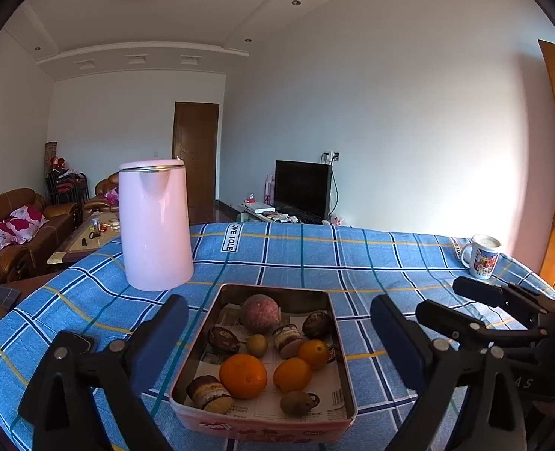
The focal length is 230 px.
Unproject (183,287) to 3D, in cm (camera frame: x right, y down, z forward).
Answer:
(-16.4, 10.7, 36.6)

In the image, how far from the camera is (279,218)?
2050 mm

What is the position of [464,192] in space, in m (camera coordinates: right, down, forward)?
(1.063, -0.196, 0.976)

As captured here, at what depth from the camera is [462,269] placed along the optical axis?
0.464 metres

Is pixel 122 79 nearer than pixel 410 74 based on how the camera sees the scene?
No

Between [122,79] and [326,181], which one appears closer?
[326,181]

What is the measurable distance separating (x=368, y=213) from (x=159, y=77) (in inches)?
166.49

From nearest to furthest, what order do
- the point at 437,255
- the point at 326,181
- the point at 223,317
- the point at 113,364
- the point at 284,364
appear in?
the point at 113,364 < the point at 284,364 < the point at 223,317 < the point at 437,255 < the point at 326,181

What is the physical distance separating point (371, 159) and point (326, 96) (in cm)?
78.4

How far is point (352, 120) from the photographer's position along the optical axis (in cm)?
162.2

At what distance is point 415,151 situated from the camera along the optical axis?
4.012 ft

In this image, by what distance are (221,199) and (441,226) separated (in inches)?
155.88

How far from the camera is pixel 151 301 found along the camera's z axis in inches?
12.17

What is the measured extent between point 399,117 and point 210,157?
3.769 meters

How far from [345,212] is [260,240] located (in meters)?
1.449

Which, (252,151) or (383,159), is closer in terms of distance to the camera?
(383,159)

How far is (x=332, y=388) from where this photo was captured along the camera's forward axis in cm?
19.0

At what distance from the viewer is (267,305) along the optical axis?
0.269m

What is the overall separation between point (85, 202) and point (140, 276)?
3.847 metres

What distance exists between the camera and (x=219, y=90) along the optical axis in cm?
392.9

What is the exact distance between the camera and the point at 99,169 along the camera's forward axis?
10.047 ft

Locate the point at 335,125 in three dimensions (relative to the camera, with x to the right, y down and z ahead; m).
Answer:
(0.494, -0.855, 1.779)

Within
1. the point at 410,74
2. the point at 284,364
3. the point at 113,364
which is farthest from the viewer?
the point at 410,74
